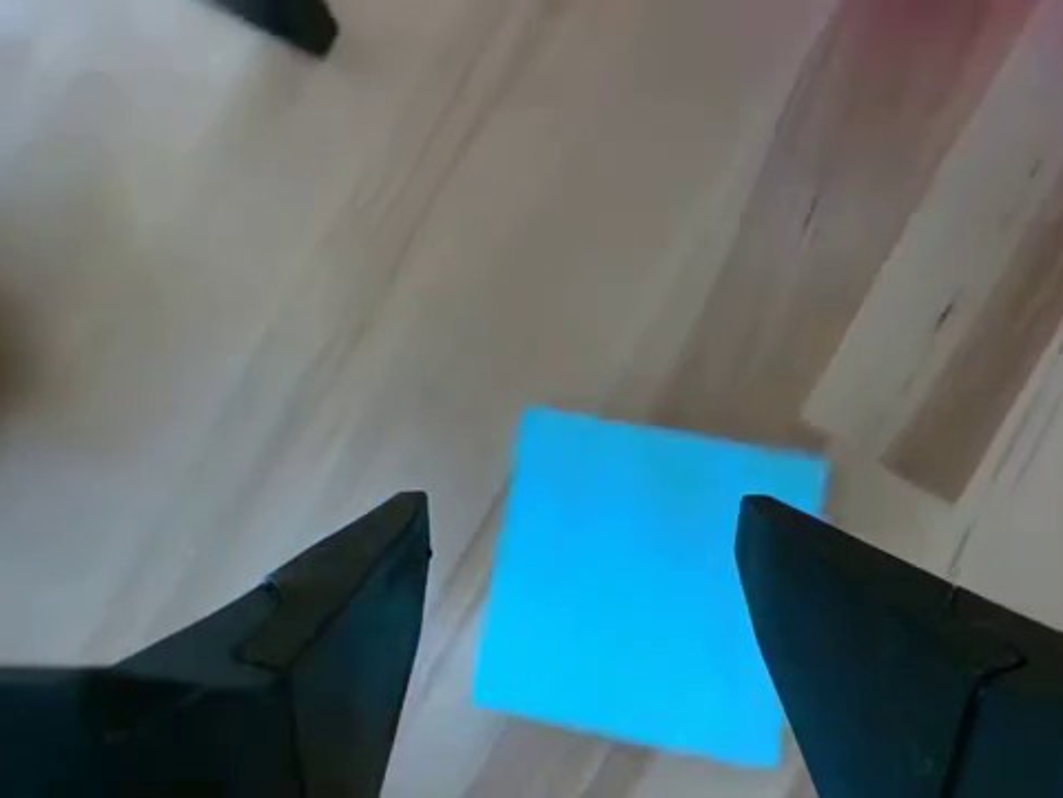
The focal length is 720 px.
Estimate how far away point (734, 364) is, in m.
0.177
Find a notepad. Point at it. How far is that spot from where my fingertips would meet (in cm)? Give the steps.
Where the fingertips would meet: at (599, 531), depth ≈ 11.0 cm
Notepad: at (649, 579), depth ≈ 16.8 cm
Forward = object depth − fingertip depth = 16.8 − 11.0 = 5.8 cm
Right of the fingertips ≈ 1.7 cm
Down from the fingertips ≈ 2.2 cm
Straight-line distance = √(forward² + right² + down²) = √(5.8² + 1.7² + 2.2²) = 6.4 cm
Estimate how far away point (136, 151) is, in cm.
19.2
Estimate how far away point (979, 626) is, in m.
0.066
